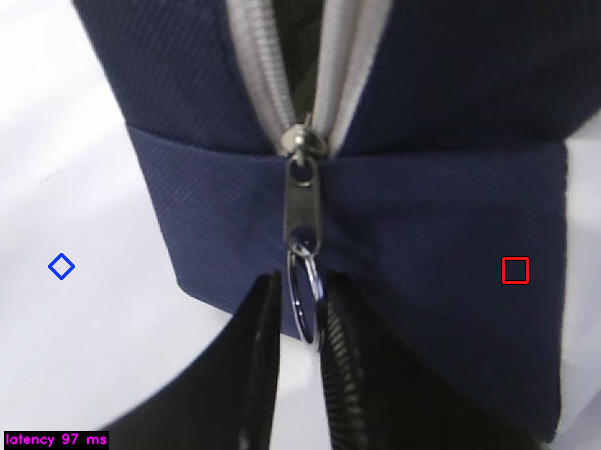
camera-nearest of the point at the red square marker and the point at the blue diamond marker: The point at the red square marker.
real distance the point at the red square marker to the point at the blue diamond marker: 20.5 cm.
